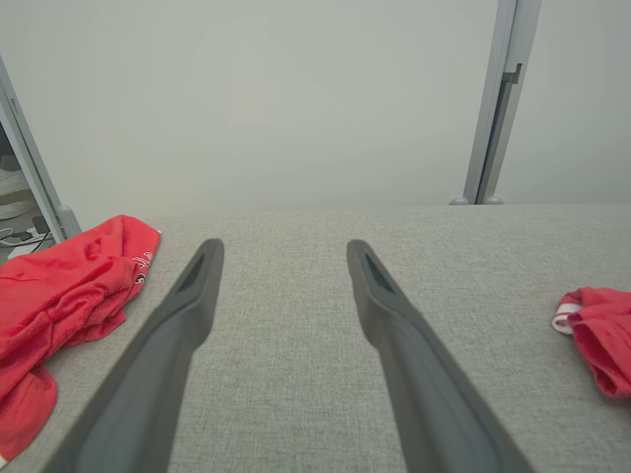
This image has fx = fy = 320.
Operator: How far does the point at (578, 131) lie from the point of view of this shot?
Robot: 624 millimeters
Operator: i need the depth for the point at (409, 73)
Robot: 584 millimeters
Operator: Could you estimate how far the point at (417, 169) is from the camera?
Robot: 679 millimeters
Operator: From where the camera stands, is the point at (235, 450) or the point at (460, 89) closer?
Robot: the point at (235, 450)
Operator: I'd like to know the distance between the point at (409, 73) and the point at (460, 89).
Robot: 99 millimeters
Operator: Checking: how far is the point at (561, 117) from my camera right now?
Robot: 614 millimeters
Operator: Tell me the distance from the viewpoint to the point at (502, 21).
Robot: 539 millimeters
